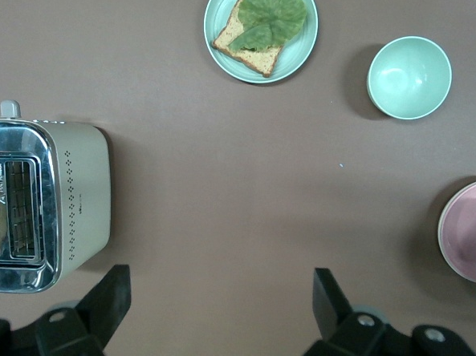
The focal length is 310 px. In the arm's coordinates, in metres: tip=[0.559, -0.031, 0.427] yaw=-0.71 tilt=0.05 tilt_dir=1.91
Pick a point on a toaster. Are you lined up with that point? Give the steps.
Toaster: pixel (47, 175)
Spot straight below the gripper: (247, 185)
Gap right in the image ≈ -0.271 m
Gap up in the image ≈ 0.039 m
Image right, in the arm's axes = (cos(yaw), sin(yaw)) = (cos(-0.71), sin(-0.71)) = (0.758, -0.652)
Image up, in the arm's axes = (-sin(yaw), cos(yaw)) = (0.652, 0.758)
Move = gap right × image right + gap up × image up = -0.271 × (0.758, -0.652) + 0.039 × (0.652, 0.758) = (-0.180, 0.206) m
New position = tip + move = (0.559, -0.031) + (-0.180, 0.206) = (0.379, 0.175) m
Distance to move = √((-0.180)² + 0.206²) = 0.274 m
Lined up (within 0.02 m)? 0.274 ≥ 0.02, so no
